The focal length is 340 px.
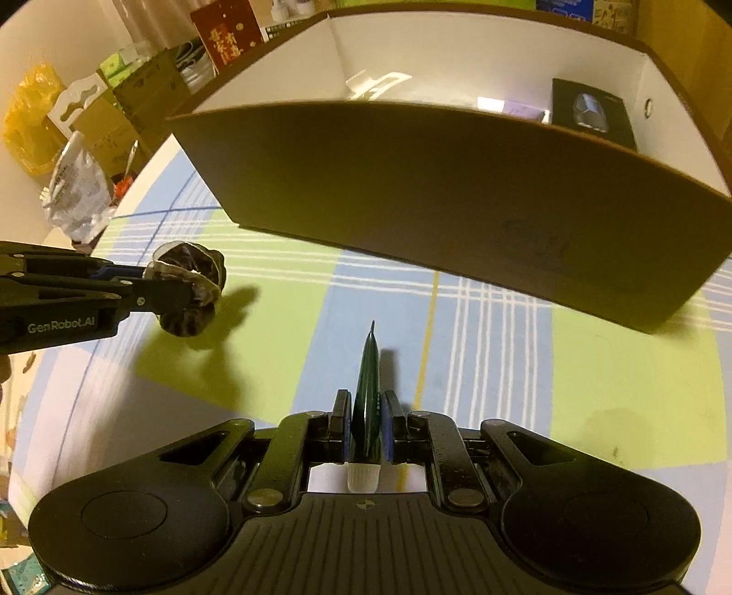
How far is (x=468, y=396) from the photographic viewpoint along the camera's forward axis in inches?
6.92

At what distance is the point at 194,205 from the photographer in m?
0.31

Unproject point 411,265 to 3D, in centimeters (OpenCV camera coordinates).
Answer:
(3.1, -3.3, 22.2)

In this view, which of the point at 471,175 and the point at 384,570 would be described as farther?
the point at 471,175

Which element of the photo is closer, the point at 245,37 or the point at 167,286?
the point at 167,286

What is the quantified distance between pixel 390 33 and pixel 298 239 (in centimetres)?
24.9

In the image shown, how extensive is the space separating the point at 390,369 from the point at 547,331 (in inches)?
3.81

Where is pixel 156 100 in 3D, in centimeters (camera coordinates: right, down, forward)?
(-69.6, -71.9, 81.3)

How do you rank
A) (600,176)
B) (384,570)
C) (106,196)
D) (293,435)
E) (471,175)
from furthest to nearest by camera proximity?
(106,196) > (471,175) > (600,176) > (293,435) > (384,570)

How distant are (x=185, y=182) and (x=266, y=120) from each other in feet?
0.80

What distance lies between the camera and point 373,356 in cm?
13.3

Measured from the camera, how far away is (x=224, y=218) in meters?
0.28

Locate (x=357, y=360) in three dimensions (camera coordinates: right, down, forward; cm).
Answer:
(-0.5, 2.6, 19.7)

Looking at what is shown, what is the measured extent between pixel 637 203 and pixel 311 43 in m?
0.33

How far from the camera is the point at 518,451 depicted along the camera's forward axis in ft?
0.23

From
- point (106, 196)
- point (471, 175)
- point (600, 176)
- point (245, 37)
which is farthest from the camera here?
point (106, 196)

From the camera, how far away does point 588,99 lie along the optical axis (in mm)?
212

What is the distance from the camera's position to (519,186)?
0.425 feet

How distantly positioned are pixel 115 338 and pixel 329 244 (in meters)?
0.21

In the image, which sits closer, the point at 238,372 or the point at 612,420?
the point at 612,420

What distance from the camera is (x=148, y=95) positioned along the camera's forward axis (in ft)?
2.55

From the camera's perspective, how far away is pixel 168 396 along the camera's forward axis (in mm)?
209

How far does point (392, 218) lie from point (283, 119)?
82mm
